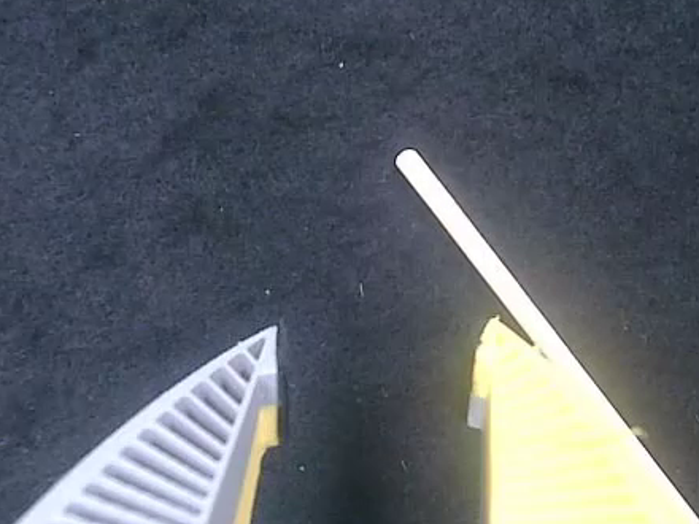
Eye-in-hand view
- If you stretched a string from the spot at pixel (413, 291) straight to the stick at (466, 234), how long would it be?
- 1.8 cm
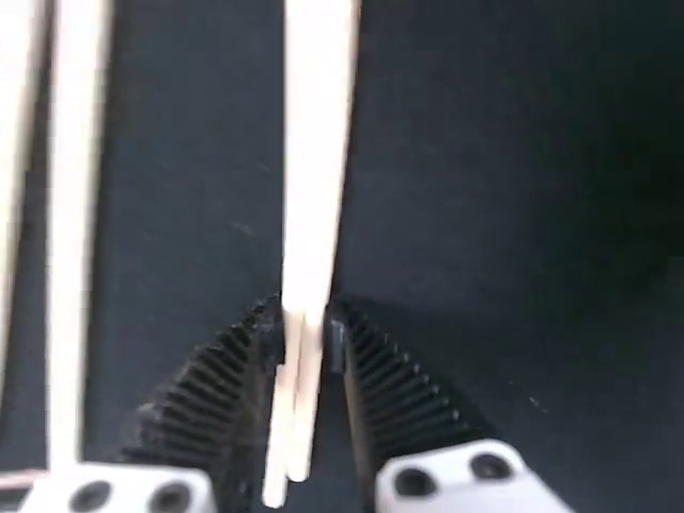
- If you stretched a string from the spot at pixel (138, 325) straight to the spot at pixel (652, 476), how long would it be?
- 15.8 cm
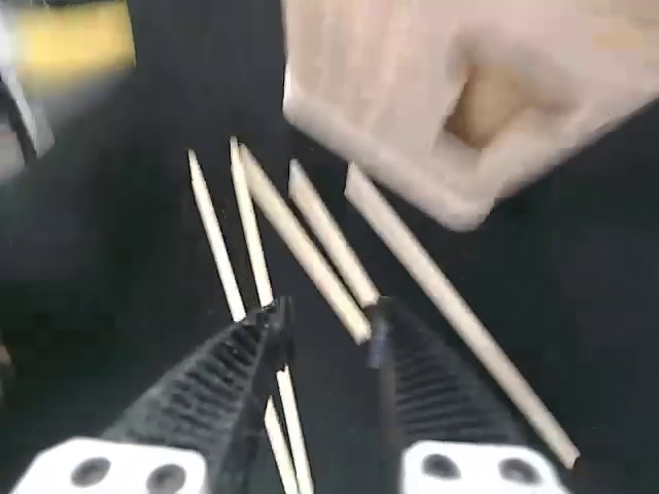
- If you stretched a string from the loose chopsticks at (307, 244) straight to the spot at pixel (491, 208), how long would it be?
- 10.2 cm
